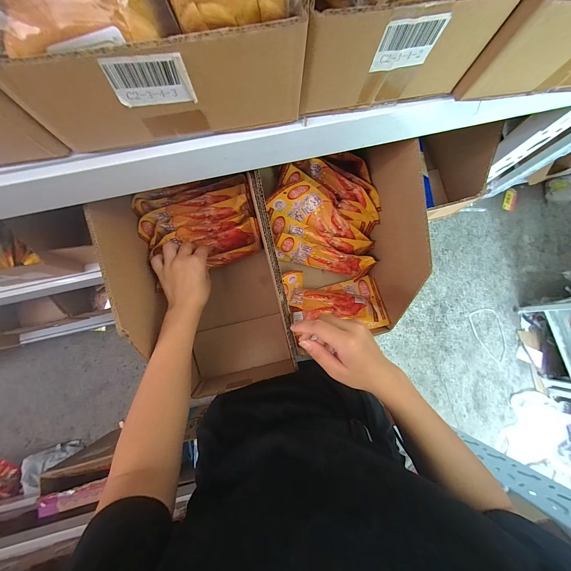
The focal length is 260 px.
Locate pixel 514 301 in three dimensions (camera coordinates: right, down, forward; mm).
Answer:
(1220, 86, 1358)

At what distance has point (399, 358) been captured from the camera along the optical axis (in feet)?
4.206

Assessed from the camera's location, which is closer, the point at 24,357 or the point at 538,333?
the point at 24,357

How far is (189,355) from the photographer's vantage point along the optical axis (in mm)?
355

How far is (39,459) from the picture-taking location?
1.059 m

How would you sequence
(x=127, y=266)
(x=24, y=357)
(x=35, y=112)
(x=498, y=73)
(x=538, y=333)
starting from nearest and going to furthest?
(x=35, y=112) < (x=498, y=73) < (x=127, y=266) < (x=24, y=357) < (x=538, y=333)

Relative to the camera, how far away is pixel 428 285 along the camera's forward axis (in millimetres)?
1370

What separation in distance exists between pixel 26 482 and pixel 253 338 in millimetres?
1247

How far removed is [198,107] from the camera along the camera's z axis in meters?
0.198

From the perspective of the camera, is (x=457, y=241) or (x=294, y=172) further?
(x=457, y=241)

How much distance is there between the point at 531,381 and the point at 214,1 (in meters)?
1.860

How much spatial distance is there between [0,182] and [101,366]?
1255 mm

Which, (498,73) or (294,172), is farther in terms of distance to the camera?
(294,172)

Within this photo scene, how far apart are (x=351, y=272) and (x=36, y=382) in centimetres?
150.9

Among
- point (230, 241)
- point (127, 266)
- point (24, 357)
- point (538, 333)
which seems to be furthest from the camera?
point (538, 333)

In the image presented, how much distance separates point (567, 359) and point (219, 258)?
1.719 metres

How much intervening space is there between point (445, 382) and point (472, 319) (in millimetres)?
354

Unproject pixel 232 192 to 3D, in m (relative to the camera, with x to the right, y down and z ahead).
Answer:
(-0.090, -0.158, 0.437)

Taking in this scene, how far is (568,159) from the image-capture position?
1.178 metres

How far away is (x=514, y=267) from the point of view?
4.592 ft

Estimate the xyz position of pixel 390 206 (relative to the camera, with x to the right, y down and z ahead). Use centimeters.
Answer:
(16.8, -12.7, 40.8)

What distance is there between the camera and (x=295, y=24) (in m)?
0.160

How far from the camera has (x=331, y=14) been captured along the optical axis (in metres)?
0.162
